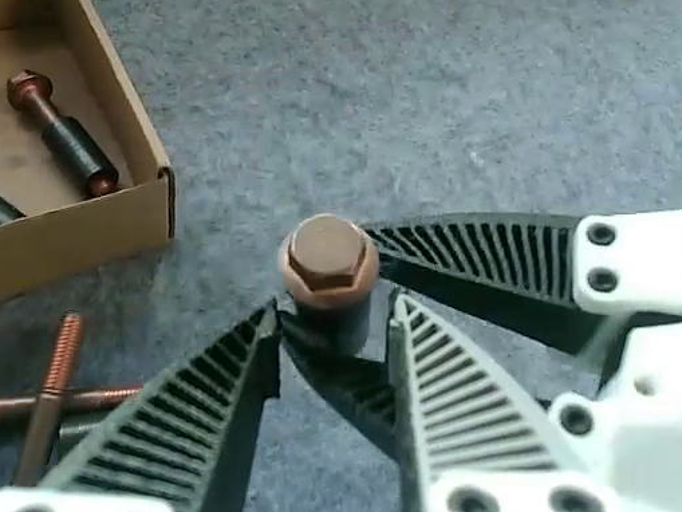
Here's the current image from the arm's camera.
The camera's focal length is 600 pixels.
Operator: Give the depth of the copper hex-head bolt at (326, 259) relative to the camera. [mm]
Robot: 114
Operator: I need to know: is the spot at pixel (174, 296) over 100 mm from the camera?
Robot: yep
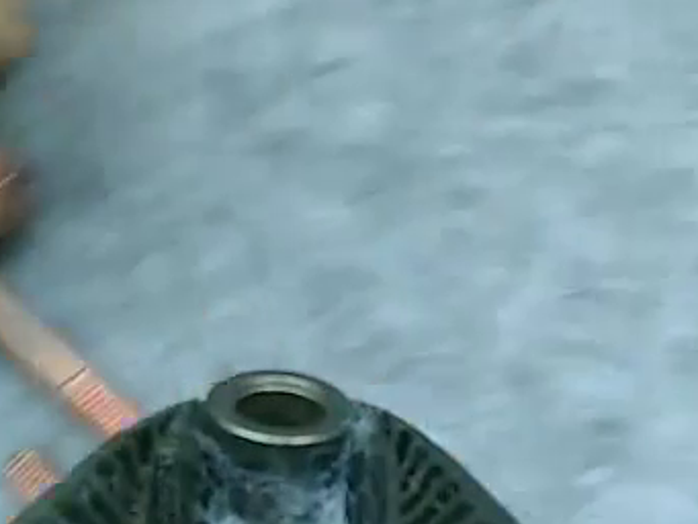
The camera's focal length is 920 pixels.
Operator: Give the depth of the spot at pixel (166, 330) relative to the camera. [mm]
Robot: 195
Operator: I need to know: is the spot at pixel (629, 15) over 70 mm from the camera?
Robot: yep
